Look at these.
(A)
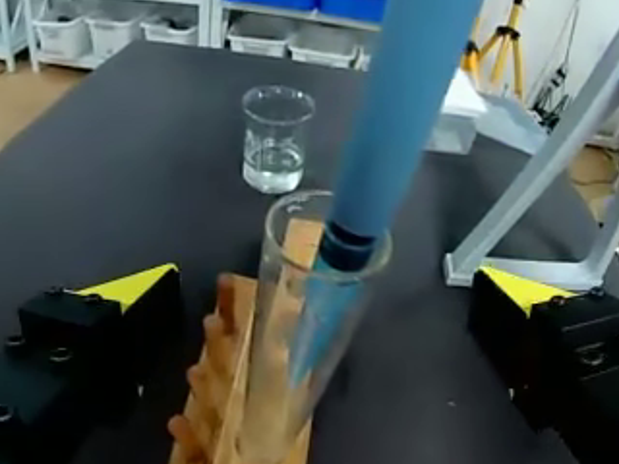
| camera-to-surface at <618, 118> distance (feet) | 7 |
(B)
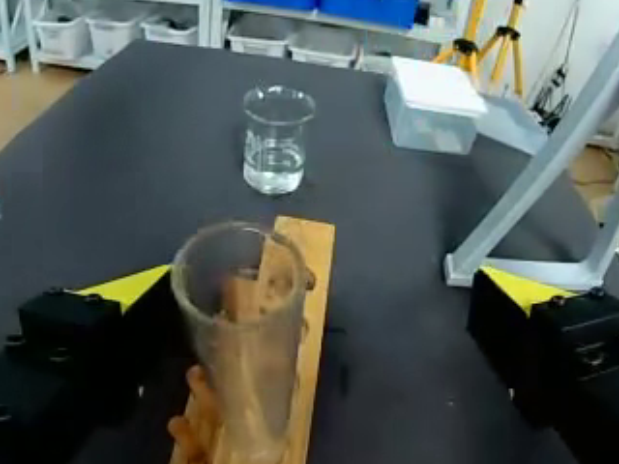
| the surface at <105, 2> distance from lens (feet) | 6 |
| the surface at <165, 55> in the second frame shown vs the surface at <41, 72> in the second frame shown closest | surface at <165, 55> in the second frame shown |
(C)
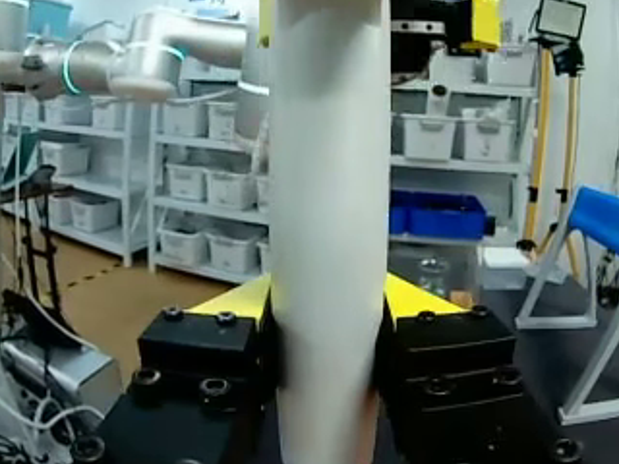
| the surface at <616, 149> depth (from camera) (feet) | 7 |
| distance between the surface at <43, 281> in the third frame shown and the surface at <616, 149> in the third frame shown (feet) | 13 |
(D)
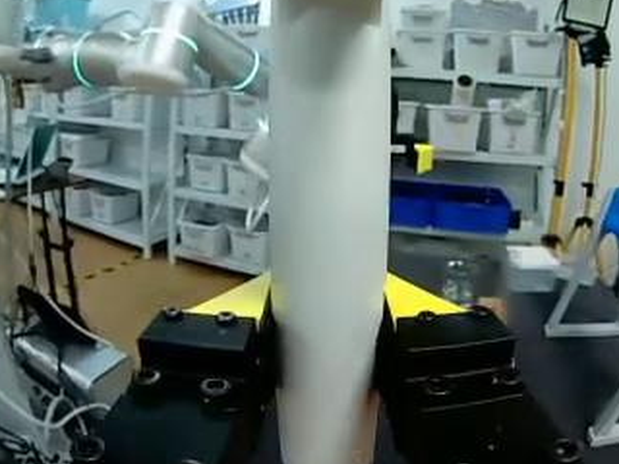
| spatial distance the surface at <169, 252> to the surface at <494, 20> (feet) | 9 |
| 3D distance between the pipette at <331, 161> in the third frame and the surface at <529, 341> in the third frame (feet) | 2 |
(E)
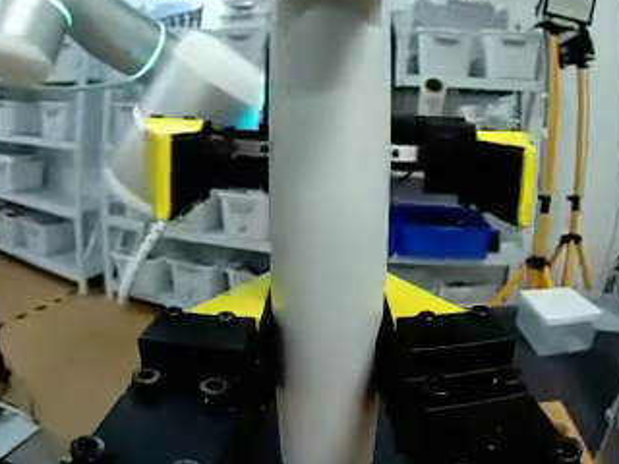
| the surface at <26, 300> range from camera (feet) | 7 |
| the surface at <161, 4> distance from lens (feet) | 8 |
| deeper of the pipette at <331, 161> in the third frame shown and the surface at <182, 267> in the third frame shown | surface at <182, 267> in the third frame shown |
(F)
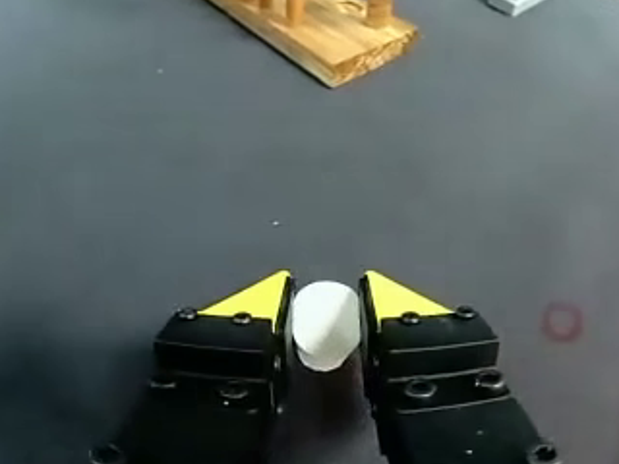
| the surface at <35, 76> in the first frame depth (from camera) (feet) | 6 |
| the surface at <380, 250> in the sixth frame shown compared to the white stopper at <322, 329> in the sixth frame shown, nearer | white stopper at <322, 329> in the sixth frame shown |
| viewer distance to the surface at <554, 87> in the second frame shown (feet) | 7 |
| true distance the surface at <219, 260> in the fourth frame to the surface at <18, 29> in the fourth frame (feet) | 8 |
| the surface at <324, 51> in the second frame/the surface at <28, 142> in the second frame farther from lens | surface at <324, 51> in the second frame |
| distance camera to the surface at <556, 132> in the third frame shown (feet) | 8 |
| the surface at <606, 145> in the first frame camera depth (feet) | 7 |
